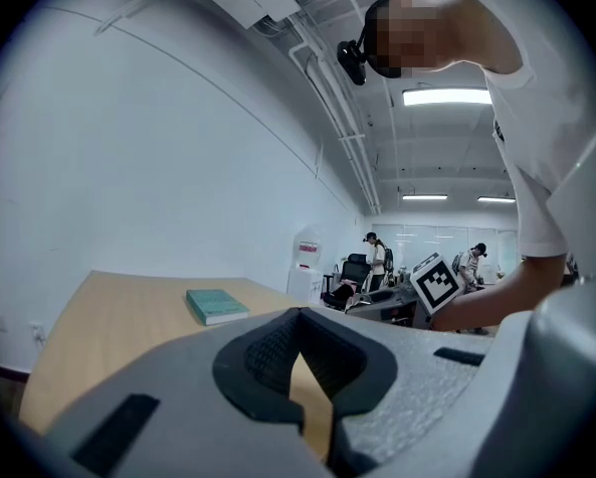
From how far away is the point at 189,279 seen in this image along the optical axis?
0.81m

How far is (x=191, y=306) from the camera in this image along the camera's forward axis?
485 millimetres

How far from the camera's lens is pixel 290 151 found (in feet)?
5.21

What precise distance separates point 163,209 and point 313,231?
1.38m

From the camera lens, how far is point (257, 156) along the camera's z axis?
1214 millimetres

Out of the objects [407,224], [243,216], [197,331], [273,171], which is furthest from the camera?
[407,224]

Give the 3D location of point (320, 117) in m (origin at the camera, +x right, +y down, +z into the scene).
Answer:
(0.376, -2.029, 2.106)

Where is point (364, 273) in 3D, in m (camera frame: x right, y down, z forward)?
(1.050, 0.546, 2.274)

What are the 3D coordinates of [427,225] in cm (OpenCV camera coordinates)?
(417.4, -39.7, 403.0)

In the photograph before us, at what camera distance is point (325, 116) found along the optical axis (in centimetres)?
215.7

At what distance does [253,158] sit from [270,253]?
881 mm

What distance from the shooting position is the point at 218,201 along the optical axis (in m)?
0.97

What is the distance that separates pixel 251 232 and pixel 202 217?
1.421 ft

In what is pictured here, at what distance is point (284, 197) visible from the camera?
1568mm

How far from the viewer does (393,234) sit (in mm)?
4556

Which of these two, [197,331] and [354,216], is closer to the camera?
[197,331]

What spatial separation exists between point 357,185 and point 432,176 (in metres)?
2.25

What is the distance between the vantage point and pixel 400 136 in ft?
8.39

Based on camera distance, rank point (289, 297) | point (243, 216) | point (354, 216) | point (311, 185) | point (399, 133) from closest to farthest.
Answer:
1. point (289, 297)
2. point (243, 216)
3. point (311, 185)
4. point (399, 133)
5. point (354, 216)

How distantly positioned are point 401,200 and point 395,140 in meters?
3.24

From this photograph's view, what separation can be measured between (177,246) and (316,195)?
180.2 cm

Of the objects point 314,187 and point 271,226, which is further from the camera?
point 314,187

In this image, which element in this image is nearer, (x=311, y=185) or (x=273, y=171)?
(x=273, y=171)
